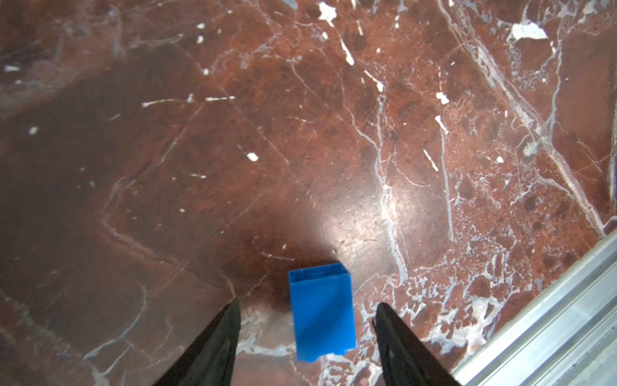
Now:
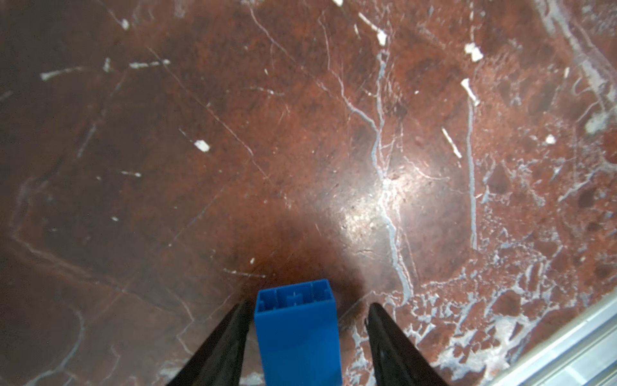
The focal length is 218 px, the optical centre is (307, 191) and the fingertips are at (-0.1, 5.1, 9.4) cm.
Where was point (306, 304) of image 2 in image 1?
[329, 276]
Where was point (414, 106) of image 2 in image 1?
[403, 133]
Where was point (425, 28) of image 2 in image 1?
[409, 81]
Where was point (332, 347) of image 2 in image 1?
[348, 316]
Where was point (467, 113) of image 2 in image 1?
[440, 139]
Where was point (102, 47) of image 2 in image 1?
[189, 86]
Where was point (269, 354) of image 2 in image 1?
[301, 318]
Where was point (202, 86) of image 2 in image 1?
[256, 115]
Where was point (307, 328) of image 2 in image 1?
[330, 296]
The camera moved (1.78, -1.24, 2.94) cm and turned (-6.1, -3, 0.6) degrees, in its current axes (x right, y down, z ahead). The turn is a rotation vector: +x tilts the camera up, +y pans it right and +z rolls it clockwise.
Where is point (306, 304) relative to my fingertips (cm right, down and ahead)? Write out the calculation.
Match in image 1: (329, 276)
Lens distortion: small
With the camera's turn undone = (329, 276) rotated by (6.1, 3, -0.6) degrees = (340, 250)
Shift in y = 250 − 304 = -54 px
Pixels from centre = 250 − 191 = 59 px
Depth = (focal length × move down − pixels from centre × move ahead) ÷ shift = (218 × (-1.24) − 59 × 2.94) ÷ (-54) = (-270.32 − 173.46) ÷ (-54) = -443.78 ÷ (-54) = 8.2 cm
Right of the camera ≈ 0.0 cm
Down from the camera ≈ 4.0 cm
Offset = (right, down, depth) − fingertips = (0.0, 4.0, 8.2) − (-0.1, 5.1, 9.4) = (0.1, -1.1, -1.2) cm
If I closed now, would that point be between the fingertips? maybe
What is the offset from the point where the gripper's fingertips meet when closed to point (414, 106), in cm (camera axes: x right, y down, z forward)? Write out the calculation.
Match in image 1: (403, 133)
Lens distortion: small
With the camera's turn undone = (403, 133) rotated by (6.1, 3, -0.6) degrees = (420, 104)
Shift in x = 420 − 414 = 6 px, too small to triangulate
Depth ≈ 9.2 cm
Right of the camera ≈ 4.6 cm
Down from the camera ≈ -3.4 cm
Offset = (right, down, depth) − fingertips = (4.6, -3.4, 9.2) − (-0.1, 5.1, 9.4) = (4.7, -8.5, -0.2) cm
If I closed now, would that point be between the fingertips? no
